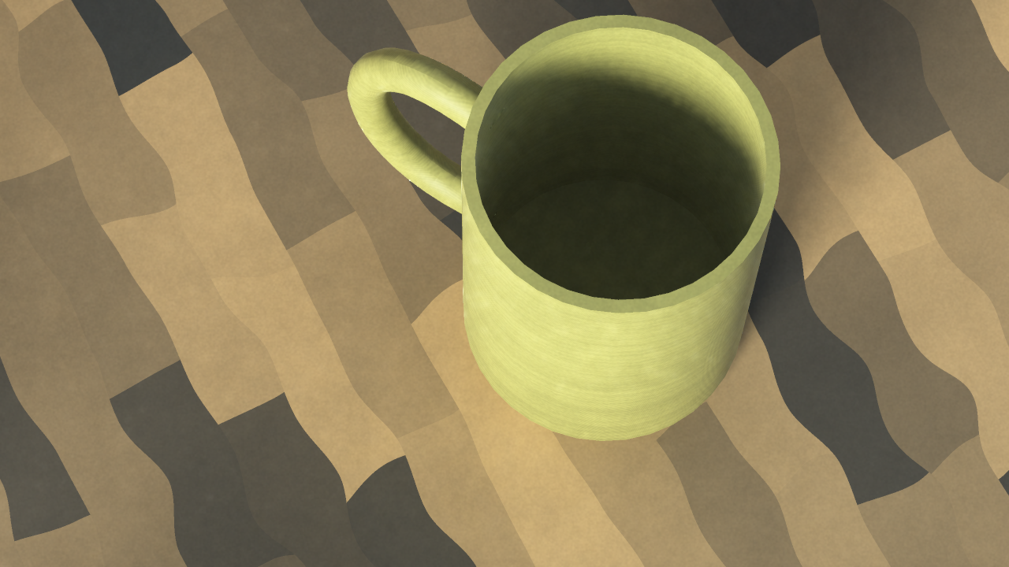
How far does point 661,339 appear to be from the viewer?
0.705 m

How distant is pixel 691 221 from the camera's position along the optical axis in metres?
0.792

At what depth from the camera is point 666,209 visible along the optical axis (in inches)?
31.21

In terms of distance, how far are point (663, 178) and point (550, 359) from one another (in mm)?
78

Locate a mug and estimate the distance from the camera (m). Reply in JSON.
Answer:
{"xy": [596, 211], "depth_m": 0.792}

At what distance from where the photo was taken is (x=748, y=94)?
0.700m

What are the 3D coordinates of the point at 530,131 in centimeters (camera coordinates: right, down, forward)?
(0.6, -3.5, 74.6)

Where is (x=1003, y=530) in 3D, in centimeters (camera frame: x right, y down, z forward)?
(12.0, 5.9, 77.1)

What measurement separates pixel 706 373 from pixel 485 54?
10.9cm

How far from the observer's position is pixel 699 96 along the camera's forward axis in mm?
725

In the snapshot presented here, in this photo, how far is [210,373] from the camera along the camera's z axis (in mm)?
782

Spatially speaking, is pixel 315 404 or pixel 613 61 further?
pixel 315 404

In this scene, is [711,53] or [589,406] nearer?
[711,53]

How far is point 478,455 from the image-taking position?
77.6 cm

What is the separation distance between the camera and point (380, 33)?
2.662 feet

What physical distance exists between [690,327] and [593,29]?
2.71 inches

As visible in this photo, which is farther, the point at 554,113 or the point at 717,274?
the point at 554,113

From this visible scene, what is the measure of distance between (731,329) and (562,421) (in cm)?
5.3
